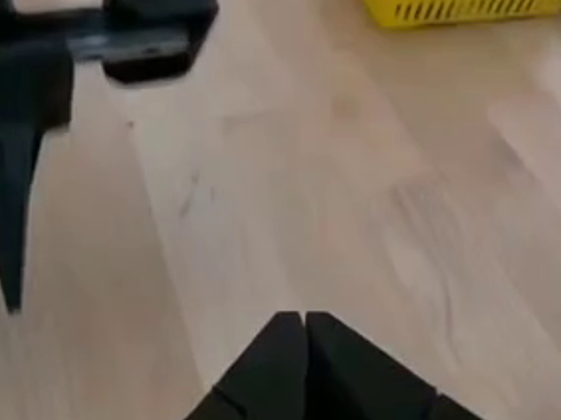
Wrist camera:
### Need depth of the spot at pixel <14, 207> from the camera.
7.4 in

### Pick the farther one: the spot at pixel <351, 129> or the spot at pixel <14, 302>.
The spot at pixel <351, 129>

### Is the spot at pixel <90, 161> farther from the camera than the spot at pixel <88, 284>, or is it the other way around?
The spot at pixel <90, 161>

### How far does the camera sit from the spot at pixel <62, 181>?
11.8 in

